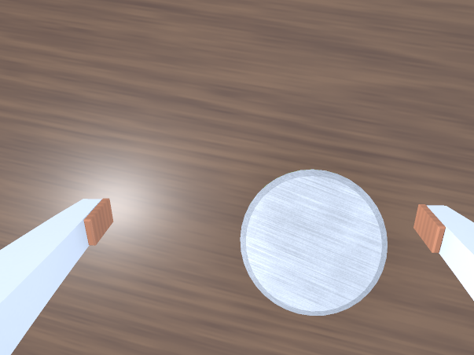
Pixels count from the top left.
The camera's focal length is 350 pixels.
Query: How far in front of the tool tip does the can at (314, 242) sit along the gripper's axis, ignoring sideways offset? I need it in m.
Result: 0.059 m
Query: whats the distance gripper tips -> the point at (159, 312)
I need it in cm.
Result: 16.3 cm
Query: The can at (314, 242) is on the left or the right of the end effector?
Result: right
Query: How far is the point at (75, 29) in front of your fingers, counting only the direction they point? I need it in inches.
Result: 6.7 in
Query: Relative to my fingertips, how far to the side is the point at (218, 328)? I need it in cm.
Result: 2.8 cm left
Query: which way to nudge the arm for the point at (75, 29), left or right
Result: left
